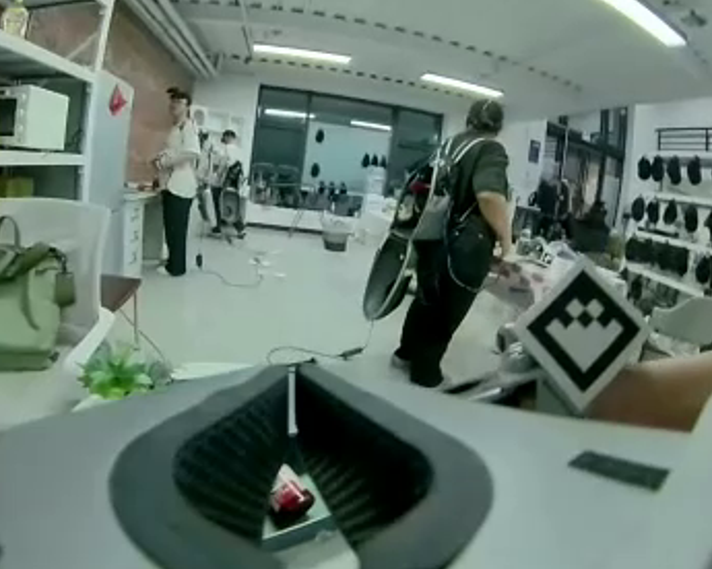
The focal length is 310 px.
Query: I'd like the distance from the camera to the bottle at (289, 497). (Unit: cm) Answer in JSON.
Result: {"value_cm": 33.2}
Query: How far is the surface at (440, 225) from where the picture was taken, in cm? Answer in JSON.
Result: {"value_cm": 136.1}
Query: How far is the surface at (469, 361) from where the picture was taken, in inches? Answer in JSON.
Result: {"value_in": 81.7}
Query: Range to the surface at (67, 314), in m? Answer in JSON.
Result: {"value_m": 0.707}
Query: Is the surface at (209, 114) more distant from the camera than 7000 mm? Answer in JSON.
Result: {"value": false}
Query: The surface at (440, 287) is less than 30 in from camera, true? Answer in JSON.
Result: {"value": false}
